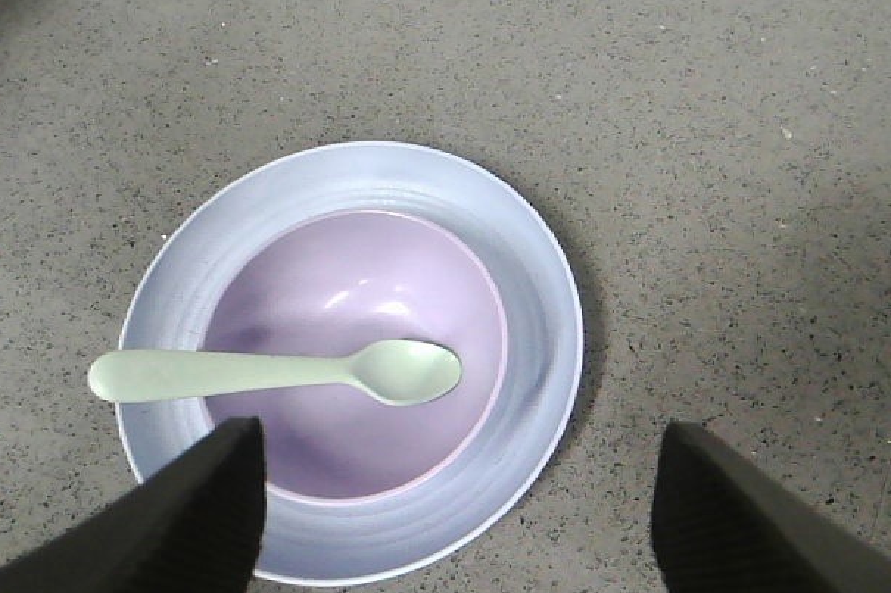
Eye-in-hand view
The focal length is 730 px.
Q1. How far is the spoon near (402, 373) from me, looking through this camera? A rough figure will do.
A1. About 341 millimeters

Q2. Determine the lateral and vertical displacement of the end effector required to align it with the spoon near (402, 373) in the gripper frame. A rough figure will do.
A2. Left 27 millimeters / down 87 millimeters

